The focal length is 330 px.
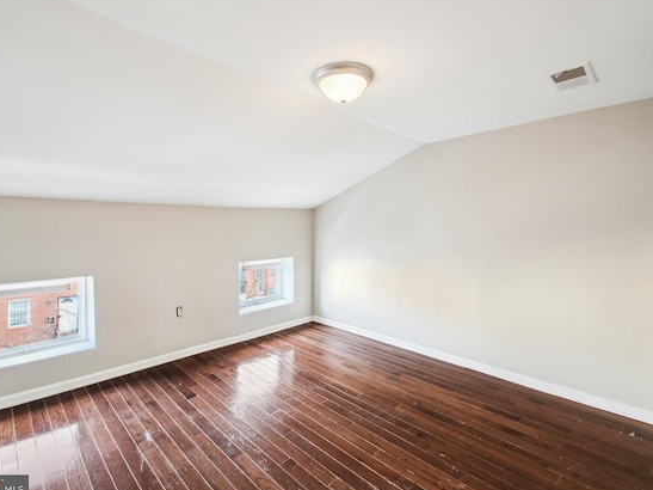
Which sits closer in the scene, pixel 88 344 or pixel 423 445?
pixel 423 445

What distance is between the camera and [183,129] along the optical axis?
2356mm

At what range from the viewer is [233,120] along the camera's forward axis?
2.40m

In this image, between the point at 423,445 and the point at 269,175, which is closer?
the point at 423,445

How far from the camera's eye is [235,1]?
138 centimetres

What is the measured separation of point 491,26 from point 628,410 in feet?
10.0

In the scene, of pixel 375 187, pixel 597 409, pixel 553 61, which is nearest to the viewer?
pixel 553 61

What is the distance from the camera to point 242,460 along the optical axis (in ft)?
7.01

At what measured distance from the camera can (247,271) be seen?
4.55 meters

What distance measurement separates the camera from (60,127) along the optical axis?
2.02 meters

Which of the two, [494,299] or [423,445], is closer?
[423,445]

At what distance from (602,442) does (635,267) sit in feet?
4.38

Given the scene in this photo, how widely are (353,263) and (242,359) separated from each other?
6.22ft

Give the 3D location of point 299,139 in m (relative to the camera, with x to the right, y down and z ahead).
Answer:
(-0.24, -0.93, 2.92)

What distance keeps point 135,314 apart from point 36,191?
1415mm

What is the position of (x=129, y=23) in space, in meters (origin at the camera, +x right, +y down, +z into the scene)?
(-0.89, -1.00, 1.50)

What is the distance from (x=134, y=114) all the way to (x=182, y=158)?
637 millimetres

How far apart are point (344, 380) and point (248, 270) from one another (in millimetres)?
2059

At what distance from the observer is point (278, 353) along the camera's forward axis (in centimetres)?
393

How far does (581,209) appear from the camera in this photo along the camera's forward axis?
2773 millimetres

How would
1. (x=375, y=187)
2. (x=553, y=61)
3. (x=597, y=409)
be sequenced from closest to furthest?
(x=553, y=61) → (x=597, y=409) → (x=375, y=187)

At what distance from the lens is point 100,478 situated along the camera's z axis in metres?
1.98

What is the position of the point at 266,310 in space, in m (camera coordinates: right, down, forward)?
(-0.83, 0.91, 4.60)
